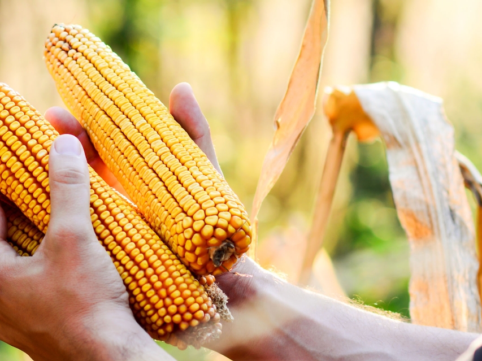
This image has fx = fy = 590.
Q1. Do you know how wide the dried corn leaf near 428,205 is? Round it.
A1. 5 cm

